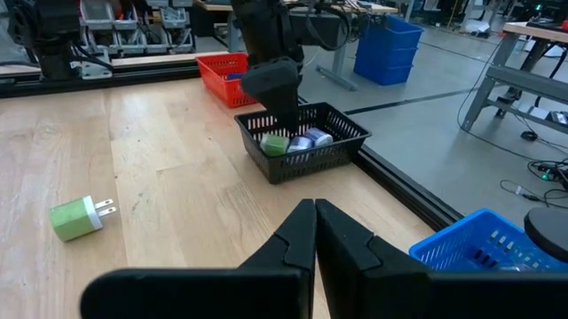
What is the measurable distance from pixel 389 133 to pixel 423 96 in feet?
3.083

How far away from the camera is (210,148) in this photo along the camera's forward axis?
0.415m

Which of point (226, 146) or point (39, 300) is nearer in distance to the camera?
point (39, 300)

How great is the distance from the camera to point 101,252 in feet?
0.866

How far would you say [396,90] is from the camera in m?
2.759

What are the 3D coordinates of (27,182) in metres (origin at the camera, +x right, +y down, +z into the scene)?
(-0.300, 0.025, 0.331)

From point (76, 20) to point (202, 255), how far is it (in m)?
0.486

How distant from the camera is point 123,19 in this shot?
177.3 cm

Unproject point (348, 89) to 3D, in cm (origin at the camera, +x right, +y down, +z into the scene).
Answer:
(59.0, -67.1, 270.1)

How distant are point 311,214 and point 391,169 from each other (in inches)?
12.17

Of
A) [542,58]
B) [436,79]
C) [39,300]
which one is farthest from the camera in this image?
[436,79]

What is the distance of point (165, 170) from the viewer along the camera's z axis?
0.368 m

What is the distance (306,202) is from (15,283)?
0.280m

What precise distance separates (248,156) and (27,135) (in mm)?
318

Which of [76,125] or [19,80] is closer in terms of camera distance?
[76,125]

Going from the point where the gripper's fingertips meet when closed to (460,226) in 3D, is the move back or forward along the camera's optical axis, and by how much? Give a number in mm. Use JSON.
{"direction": "forward", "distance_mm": 135}

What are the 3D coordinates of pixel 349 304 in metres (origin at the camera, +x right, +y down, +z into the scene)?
(0.015, 0.033, 0.066)

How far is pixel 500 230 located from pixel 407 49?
112.20 inches

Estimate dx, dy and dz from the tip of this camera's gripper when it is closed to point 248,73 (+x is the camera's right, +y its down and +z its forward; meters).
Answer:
(-0.048, -0.105, 0.179)

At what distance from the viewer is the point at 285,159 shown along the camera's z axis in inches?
13.10

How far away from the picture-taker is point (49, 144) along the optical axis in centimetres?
39.2

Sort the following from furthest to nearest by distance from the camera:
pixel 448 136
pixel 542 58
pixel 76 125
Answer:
1. pixel 542 58
2. pixel 448 136
3. pixel 76 125

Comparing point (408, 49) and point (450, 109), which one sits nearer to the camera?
point (450, 109)

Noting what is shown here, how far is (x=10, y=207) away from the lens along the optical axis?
0.980ft

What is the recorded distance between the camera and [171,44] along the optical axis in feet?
6.196

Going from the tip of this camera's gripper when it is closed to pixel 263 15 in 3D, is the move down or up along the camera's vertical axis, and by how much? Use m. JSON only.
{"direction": "up", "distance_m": 0.176}

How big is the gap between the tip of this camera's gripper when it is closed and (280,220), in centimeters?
21.1
